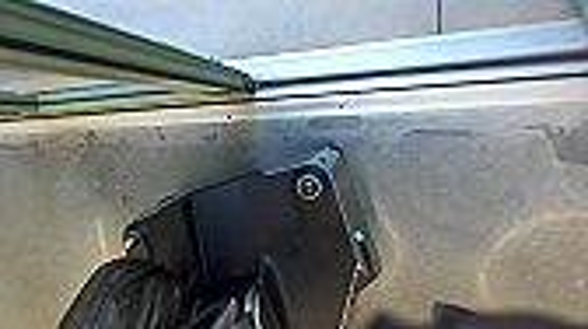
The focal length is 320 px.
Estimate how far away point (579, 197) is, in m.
0.790
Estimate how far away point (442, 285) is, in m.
0.919
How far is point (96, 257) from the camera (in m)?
1.310
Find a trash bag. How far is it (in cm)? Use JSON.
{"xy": [131, 299], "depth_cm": 64.3}
